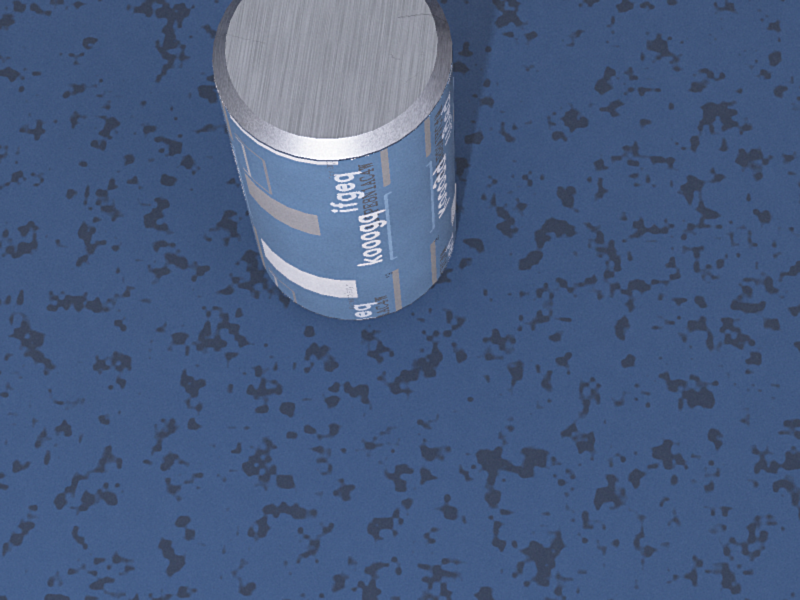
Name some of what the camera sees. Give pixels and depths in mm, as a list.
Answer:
- can [343,146]: 493 mm

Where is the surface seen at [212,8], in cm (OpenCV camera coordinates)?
(-6.6, -10.3, 65.1)

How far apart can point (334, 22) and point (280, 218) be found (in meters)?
0.065

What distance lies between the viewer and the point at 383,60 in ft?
1.642

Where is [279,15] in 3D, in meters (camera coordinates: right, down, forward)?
(-0.033, -0.078, 0.507)

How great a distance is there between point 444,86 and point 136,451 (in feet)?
0.550

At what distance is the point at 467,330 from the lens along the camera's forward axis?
1.970 feet

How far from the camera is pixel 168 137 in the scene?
0.632 m

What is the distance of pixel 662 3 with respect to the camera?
64.6 cm

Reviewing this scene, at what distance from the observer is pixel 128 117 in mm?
636

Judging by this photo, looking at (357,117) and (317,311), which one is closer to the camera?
(357,117)

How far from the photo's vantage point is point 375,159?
0.499m

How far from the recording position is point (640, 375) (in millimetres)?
592

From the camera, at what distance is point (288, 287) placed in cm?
59.3

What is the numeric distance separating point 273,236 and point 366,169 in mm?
66

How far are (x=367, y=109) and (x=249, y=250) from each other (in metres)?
0.131

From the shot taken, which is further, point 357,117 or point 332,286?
point 332,286

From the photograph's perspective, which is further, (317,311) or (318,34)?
(317,311)
